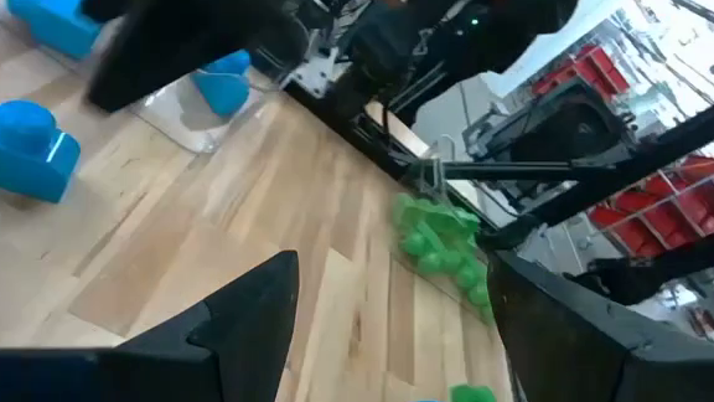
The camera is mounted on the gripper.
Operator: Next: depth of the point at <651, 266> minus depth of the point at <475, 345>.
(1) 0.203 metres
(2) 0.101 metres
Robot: (1) 0.203 metres
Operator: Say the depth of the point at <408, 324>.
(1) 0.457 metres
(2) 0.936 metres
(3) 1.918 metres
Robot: (1) 0.457 metres
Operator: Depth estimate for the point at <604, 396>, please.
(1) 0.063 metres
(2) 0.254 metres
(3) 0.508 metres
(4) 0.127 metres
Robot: (1) 0.063 metres
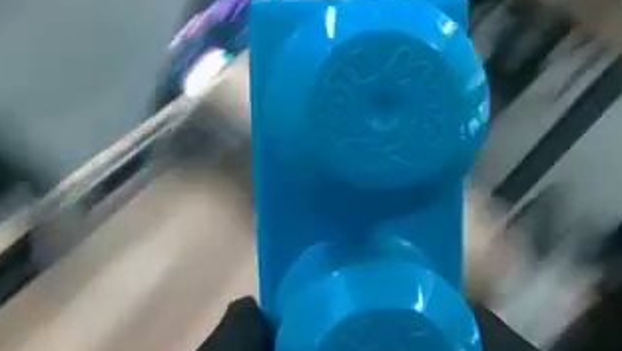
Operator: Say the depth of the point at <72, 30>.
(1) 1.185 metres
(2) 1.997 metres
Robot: (2) 1.997 metres
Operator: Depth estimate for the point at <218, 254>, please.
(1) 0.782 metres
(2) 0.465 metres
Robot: (2) 0.465 metres
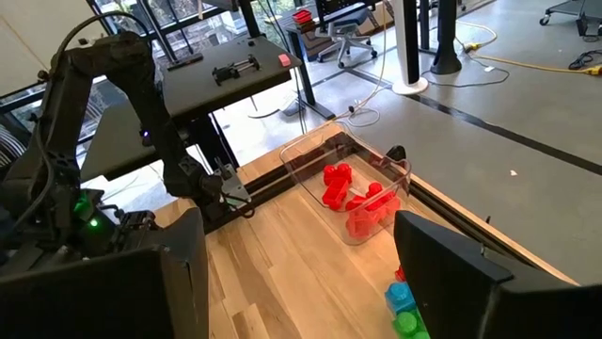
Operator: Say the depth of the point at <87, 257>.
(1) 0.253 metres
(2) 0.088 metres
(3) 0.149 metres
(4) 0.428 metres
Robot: (4) 0.428 metres
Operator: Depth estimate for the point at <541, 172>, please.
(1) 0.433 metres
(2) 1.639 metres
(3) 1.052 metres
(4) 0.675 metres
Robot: (2) 1.639 metres
